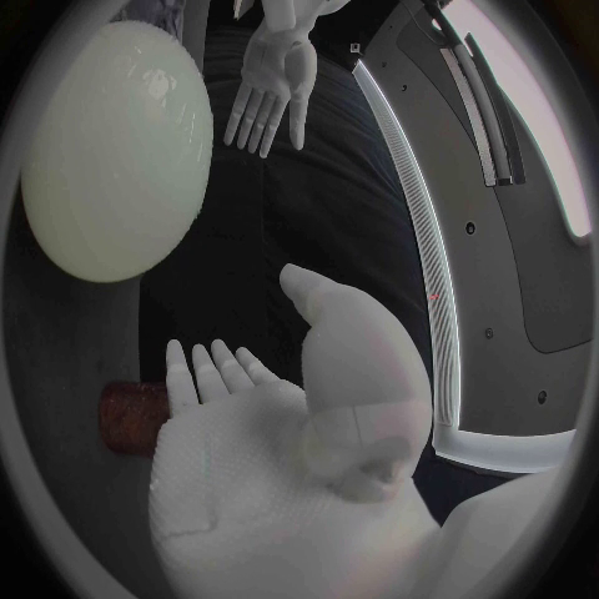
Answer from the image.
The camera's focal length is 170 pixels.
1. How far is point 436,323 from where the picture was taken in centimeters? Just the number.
114.0
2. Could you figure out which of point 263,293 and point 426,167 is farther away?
point 426,167
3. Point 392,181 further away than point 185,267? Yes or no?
Yes.
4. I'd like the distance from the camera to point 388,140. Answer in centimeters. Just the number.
131.8
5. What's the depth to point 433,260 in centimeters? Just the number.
113.3
